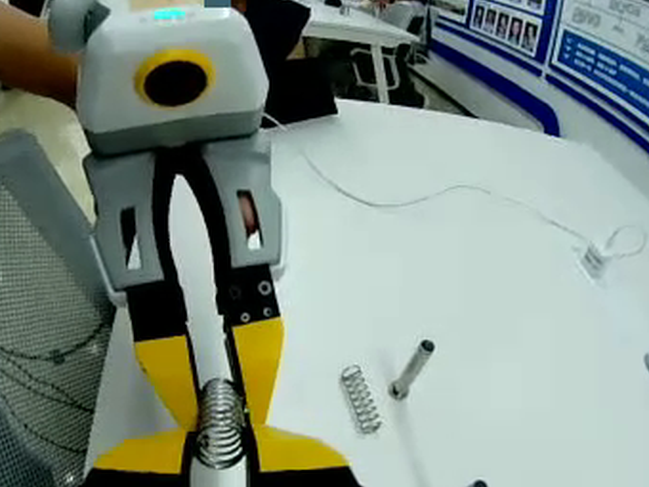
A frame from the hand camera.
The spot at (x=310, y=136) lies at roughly 25 inches from the camera.
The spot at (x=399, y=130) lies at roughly 28 inches from the camera.
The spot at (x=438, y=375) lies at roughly 12 inches from the camera.
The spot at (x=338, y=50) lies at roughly 91 inches from the camera.
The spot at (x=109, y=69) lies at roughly 4 inches from the camera.
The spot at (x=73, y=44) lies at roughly 5 inches from the camera.
